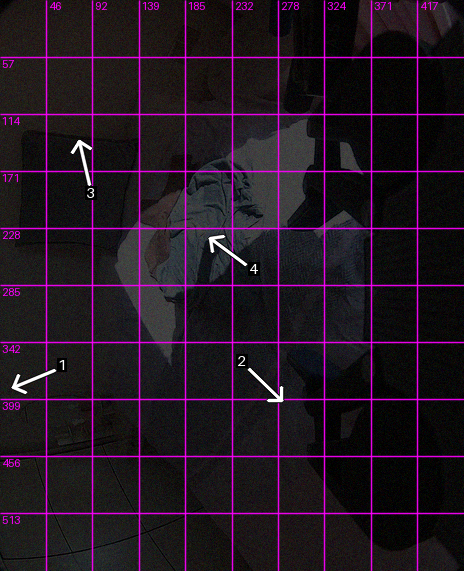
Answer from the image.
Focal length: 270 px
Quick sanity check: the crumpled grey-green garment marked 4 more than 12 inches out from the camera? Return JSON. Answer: {"estimate": true}
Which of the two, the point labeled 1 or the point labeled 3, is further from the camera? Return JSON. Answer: {"estimate": "point labeled 1"}
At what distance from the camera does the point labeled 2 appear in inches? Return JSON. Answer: {"estimate_in": 24.1}
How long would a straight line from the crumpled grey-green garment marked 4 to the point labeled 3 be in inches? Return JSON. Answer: {"estimate_in": 21.3}
